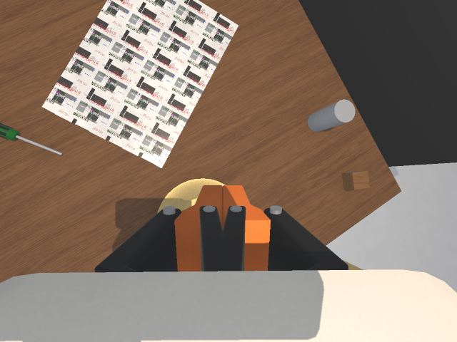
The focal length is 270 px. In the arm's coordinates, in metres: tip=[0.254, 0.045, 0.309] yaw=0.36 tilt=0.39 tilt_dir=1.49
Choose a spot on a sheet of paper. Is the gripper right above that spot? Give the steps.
Sheet of paper: at (142, 73)
Spot straight below the gripper: (188, 187)
Error right in the image ≈ -0.078 m
Error up in the image ≈ 0.197 m
Image right, in the arm's axes = (cos(yaw), sin(yaw)) = (cos(0.36), sin(0.36)) = (0.936, 0.352)
Image up, in the arm's axes = (-sin(yaw), cos(yaw)) = (-0.352, 0.936)
Move = error right × image right + error up × image up = -0.078 × (0.936, 0.352) + 0.197 × (-0.352, 0.936) = (-0.142, 0.157) m
Goal = tip + move = (0.254, 0.045) + (-0.142, 0.157) = (0.112, 0.202) m
Distance to move = √((-0.142)² + 0.157²) = 0.212 m
Lined up (within 0.02 m)? 0.212 ≥ 0.02, so no
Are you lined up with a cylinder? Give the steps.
Cylinder: at (332, 115)
Spot straight below the gripper: (188, 187)
Error right in the image ≈ 0.227 m
Error up in the image ≈ 0.117 m
Image right, in the arm's axes = (cos(yaw), sin(yaw)) = (cos(0.36), sin(0.36)) = (0.936, 0.352)
Image up, in the arm's axes = (-sin(yaw), cos(yaw)) = (-0.352, 0.936)
Move = error right × image right + error up × image up = 0.227 × (0.936, 0.352) + 0.117 × (-0.352, 0.936) = (0.171, 0.189) m
Goal = tip + move = (0.254, 0.045) + (0.171, 0.189) = (0.425, 0.234) m
Distance to move = √(0.171² + 0.189²) = 0.255 m
Lined up (within 0.02 m)? 0.255 ≥ 0.02, so no
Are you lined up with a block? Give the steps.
Block: at (355, 180)
Spot straight below the gripper: (188, 187)
Error right in the image ≈ 0.303 m
Error up in the image ≈ 0.011 m
Image right, in the arm's axes = (cos(yaw), sin(yaw)) = (cos(0.36), sin(0.36)) = (0.936, 0.352)
Image up, in the arm's axes = (-sin(yaw), cos(yaw)) = (-0.352, 0.936)
Move = error right × image right + error up × image up = 0.303 × (0.936, 0.352) + 0.011 × (-0.352, 0.936) = (0.280, 0.117) m
Goal = tip + move = (0.254, 0.045) + (0.280, 0.117) = (0.534, 0.162) m
Distance to move = √(0.280² + 0.117²) = 0.303 m
Lined up (within 0.02 m)? 0.303 ≥ 0.02, so no
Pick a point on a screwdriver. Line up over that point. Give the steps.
Screwdriver: at (15, 135)
Spot straight below the gripper: (188, 187)
Error right in the image ≈ -0.262 m
Error up in the image ≈ 0.082 m
Image right, in the arm's axes = (cos(yaw), sin(yaw)) = (cos(0.36), sin(0.36)) = (0.936, 0.352)
Image up, in the arm's axes = (-sin(yaw), cos(yaw)) = (-0.352, 0.936)
Move = error right × image right + error up × image up = -0.262 × (0.936, 0.352) + 0.082 × (-0.352, 0.936) = (-0.274, -0.015) m
Goal = tip + move = (0.254, 0.045) + (-0.274, -0.015) = (-0.020, 0.030) m
Distance to move = √((-0.274)² + (-0.015)²) = 0.274 m
Lined up to begin with (within 0.02 m)? 0.274 ≥ 0.02, so no
